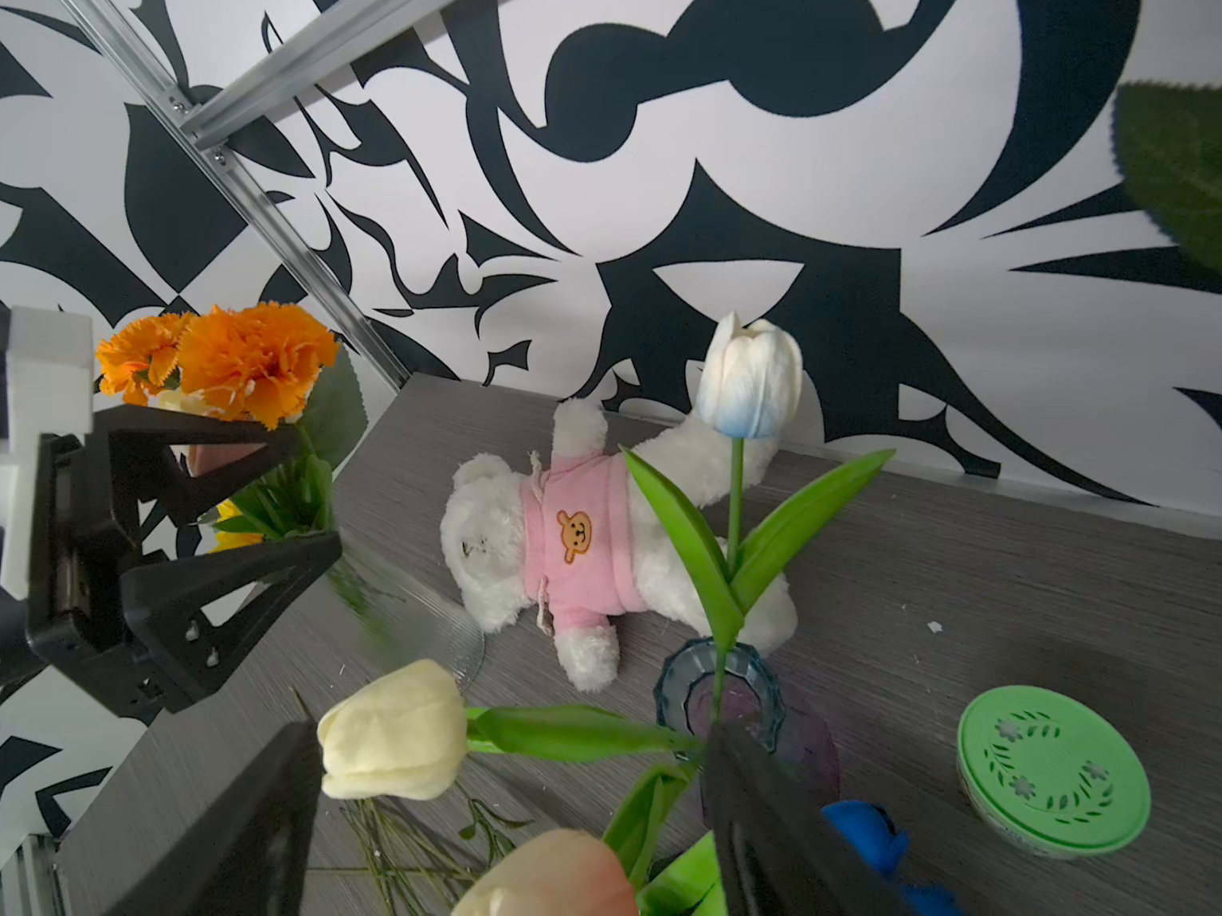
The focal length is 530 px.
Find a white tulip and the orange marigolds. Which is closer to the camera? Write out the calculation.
White tulip: pixel (749, 374), depth ≈ 20.0 cm
Orange marigolds: pixel (243, 362), depth ≈ 26.1 cm
Compare the depths: 20.0 < 26.1
Closer to the camera: white tulip
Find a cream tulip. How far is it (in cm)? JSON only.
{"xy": [393, 730], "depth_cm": 15.2}
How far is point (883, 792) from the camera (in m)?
0.318
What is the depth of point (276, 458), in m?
0.284
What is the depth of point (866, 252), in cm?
33.9
